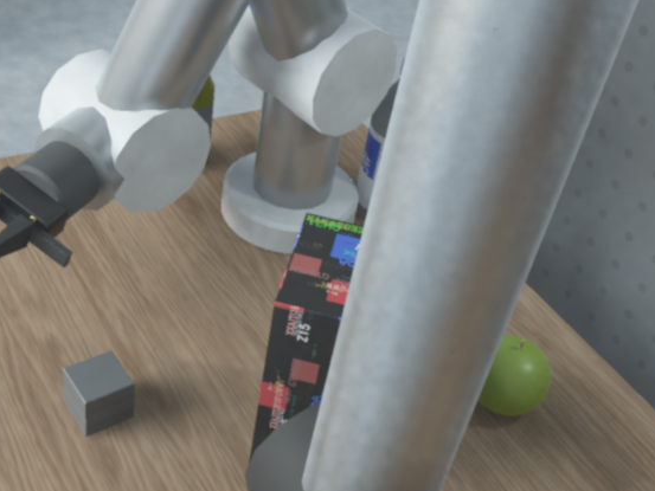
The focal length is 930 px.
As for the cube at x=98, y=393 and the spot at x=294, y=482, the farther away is the cube at x=98, y=393.
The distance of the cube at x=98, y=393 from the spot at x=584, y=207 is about 57.2 centimeters.
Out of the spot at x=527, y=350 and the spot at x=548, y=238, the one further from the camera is the spot at x=548, y=238.
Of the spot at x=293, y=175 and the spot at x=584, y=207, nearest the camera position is the spot at x=293, y=175.
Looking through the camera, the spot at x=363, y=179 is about 92.1 centimeters away.
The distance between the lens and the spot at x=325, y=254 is 62.5 centimeters.
